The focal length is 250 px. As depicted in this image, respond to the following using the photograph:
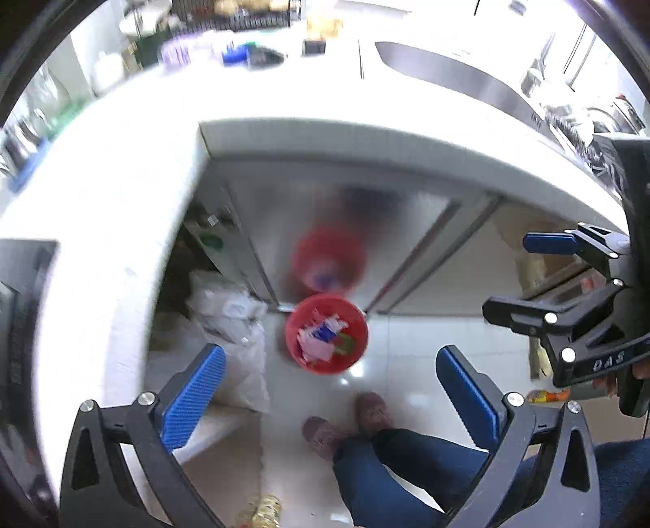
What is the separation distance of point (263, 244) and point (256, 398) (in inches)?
18.89

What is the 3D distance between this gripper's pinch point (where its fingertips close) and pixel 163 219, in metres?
0.15

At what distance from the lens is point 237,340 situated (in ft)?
2.15

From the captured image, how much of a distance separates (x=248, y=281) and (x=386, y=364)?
0.57 meters

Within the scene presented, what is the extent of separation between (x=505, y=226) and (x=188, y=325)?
2.025ft

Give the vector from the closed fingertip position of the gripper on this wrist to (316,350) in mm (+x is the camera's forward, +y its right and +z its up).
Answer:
(612, -35, -205)

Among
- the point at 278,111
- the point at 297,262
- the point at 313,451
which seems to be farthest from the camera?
the point at 313,451

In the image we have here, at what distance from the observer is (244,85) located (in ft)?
0.65

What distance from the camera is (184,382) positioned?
2.97 inches

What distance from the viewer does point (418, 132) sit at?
18.4cm

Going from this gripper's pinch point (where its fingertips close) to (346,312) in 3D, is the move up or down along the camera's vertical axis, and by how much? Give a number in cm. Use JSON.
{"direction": "down", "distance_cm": 8.4}

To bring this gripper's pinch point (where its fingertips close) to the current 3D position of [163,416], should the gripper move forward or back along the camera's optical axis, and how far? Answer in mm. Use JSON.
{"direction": "back", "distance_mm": 74}

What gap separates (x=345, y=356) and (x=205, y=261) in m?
0.48

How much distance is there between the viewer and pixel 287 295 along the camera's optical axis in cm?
72.7

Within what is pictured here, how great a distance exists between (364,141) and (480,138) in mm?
124

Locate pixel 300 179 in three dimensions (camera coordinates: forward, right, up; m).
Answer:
(0.266, -0.031, 0.105)

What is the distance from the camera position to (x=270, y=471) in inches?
25.51

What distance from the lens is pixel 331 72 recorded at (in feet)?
0.71

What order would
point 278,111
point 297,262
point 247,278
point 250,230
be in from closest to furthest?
point 278,111 < point 250,230 < point 297,262 < point 247,278

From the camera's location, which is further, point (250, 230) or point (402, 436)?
point (402, 436)

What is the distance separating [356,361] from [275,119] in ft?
2.03

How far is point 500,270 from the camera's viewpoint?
477mm

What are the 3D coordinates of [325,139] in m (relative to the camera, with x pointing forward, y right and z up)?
(0.203, -0.002, 0.121)

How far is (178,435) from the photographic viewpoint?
61 mm

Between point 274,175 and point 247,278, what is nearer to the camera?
point 274,175

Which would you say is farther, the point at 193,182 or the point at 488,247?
the point at 488,247

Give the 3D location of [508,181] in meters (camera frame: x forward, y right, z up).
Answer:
(0.212, 0.204, 0.104)
